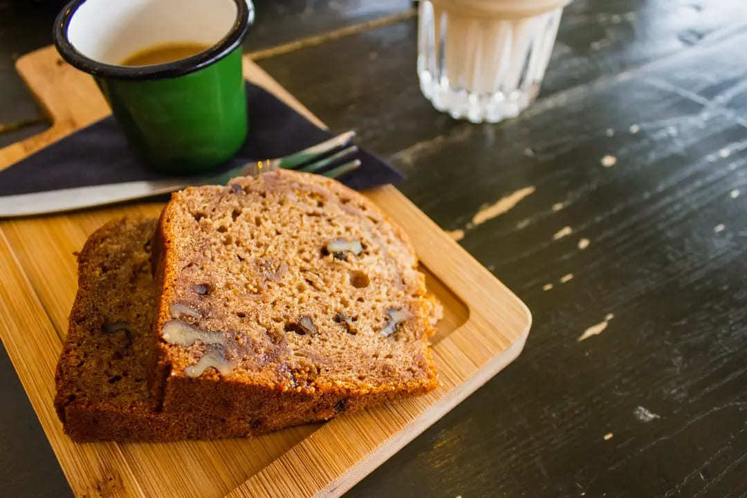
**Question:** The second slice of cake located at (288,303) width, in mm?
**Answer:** Approximately 94 millimeters.

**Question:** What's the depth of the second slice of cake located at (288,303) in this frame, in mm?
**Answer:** 279 millimeters.

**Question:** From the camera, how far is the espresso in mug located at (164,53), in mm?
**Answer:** 338 millimeters, roughly.

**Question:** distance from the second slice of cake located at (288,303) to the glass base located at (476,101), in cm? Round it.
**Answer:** That's roughly 15 centimeters.

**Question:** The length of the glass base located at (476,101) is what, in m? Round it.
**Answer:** 0.05 meters, roughly.

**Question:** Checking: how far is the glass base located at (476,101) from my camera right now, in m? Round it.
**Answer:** Depth: 0.38 meters.

